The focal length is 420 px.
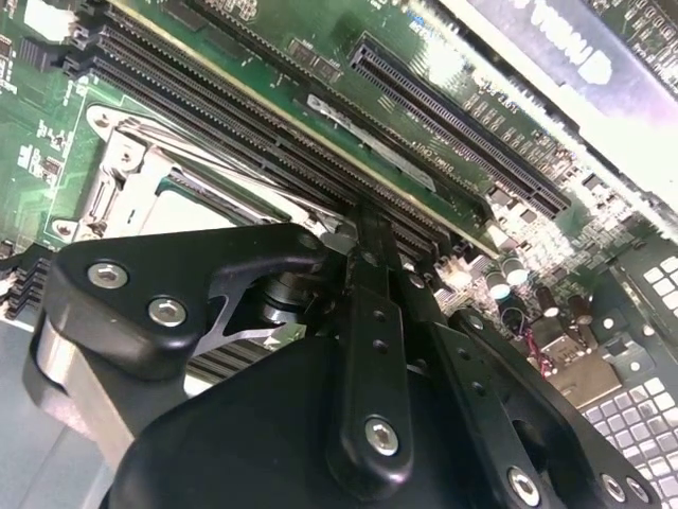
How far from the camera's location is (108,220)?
0.161m

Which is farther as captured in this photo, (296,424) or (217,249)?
(217,249)

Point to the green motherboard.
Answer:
(245,64)

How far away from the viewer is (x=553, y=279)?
0.179 metres

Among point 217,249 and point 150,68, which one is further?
point 150,68

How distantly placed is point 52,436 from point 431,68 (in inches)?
8.31

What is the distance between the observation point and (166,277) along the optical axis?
0.077 m

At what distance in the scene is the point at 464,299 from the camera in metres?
0.189

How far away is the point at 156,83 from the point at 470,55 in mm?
111

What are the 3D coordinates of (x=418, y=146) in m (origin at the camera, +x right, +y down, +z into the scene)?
(0.028, -0.037, 0.145)

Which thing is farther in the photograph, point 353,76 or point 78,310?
point 353,76

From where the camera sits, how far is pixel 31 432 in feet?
0.577

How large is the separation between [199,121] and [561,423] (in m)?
0.131

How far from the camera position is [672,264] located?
15.0cm

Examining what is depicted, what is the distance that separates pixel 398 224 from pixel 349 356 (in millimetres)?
91

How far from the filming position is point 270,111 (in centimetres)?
13.8

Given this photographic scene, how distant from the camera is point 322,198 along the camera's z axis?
0.155 metres

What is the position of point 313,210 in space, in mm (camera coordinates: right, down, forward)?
(-9, -16, 161)
